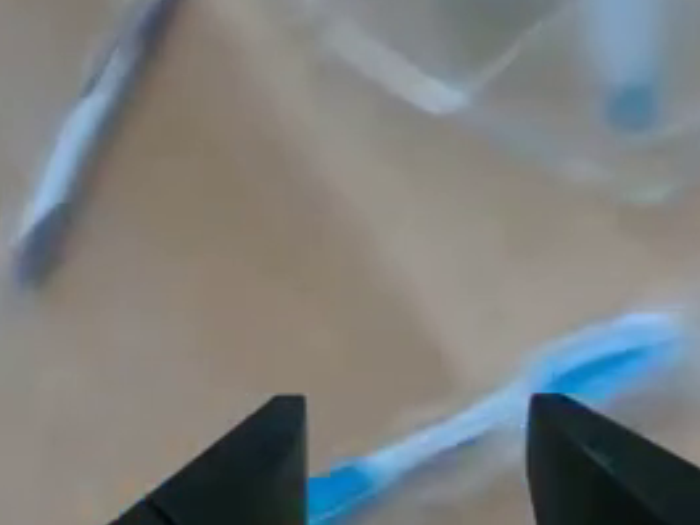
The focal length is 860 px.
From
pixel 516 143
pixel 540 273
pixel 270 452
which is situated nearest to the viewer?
pixel 270 452

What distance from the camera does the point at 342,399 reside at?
186 mm

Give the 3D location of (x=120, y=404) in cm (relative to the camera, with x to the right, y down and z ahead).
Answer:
(-5.6, 3.5, 20.6)

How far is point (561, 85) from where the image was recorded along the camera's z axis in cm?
21.2

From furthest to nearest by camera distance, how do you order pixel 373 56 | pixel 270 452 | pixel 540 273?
pixel 373 56
pixel 540 273
pixel 270 452

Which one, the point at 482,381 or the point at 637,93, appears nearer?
the point at 482,381

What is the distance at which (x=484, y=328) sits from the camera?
0.184m

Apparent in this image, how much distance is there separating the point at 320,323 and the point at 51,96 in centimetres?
14.4

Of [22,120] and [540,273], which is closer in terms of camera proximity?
[540,273]

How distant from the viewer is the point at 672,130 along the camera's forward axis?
0.194 meters

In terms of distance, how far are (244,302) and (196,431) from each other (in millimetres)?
34

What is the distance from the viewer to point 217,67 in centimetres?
26.1

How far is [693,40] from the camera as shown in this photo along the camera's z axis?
0.206 m

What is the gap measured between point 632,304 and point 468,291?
1.37 inches

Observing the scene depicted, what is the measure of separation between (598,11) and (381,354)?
0.350ft

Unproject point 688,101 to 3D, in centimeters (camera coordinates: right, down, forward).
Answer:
(7.7, -3.7, 19.7)

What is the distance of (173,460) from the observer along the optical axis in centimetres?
19.3

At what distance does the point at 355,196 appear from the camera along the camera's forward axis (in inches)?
8.50

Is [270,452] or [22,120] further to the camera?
[22,120]

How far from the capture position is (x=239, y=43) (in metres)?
0.264

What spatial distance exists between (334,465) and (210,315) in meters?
0.054

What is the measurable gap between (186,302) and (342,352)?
4.7 cm

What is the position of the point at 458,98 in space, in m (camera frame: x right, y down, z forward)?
(0.028, -0.042, 0.221)
